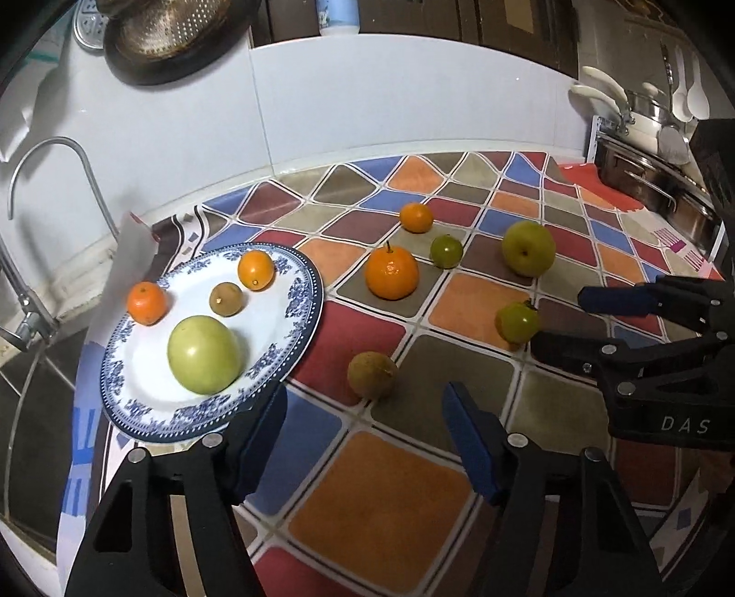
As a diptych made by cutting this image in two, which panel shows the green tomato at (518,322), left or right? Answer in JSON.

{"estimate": "right"}

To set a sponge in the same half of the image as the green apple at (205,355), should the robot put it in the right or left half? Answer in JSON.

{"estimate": "left"}

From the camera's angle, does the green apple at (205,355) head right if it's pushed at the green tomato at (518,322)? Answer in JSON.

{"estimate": "yes"}

